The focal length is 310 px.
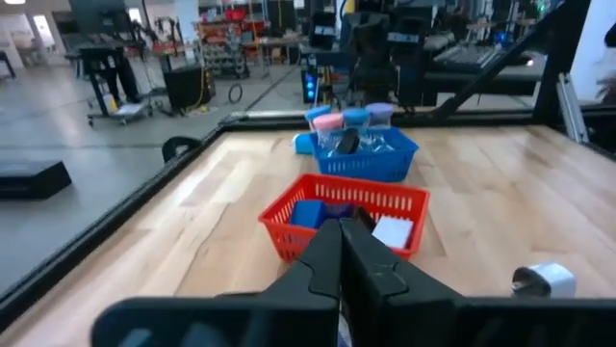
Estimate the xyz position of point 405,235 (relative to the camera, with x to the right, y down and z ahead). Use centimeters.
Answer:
(9.4, 5.9, 30.9)

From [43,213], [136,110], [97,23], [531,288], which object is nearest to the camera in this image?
[531,288]

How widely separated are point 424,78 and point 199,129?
3.043m

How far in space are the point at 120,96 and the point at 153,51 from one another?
743 mm

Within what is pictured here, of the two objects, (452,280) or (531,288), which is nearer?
(531,288)

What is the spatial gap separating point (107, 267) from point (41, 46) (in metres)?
6.229

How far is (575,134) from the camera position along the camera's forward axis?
0.580 m

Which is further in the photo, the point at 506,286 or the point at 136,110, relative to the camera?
the point at 136,110

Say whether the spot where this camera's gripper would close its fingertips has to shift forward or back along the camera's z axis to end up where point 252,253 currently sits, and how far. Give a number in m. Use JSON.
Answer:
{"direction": "forward", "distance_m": 0.239}

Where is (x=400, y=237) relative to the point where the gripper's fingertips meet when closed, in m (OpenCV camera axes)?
(0.079, 0.041, 0.198)

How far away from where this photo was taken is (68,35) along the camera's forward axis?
347.0cm

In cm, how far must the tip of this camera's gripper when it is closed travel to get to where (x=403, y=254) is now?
16.7

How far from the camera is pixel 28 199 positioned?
225.2cm

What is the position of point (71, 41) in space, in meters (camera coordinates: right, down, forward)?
(-2.700, -1.515, 3.478)

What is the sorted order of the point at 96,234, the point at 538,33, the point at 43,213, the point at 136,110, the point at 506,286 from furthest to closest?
the point at 136,110 > the point at 43,213 > the point at 538,33 > the point at 96,234 > the point at 506,286

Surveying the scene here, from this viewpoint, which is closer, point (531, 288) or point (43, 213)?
point (531, 288)

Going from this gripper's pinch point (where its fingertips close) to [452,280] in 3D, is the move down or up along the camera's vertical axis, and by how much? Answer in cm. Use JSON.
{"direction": "down", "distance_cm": 8.0}

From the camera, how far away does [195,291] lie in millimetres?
303

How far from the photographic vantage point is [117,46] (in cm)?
360.9

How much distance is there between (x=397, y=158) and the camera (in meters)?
0.455

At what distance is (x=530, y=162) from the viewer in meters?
0.510

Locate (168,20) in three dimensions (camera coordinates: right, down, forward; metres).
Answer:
(-2.026, -2.218, 4.409)

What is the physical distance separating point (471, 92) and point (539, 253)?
453 millimetres

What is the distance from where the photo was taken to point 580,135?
0.574 metres

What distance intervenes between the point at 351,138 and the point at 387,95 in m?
0.296

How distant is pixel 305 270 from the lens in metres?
0.067

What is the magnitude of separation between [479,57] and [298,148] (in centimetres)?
74.8
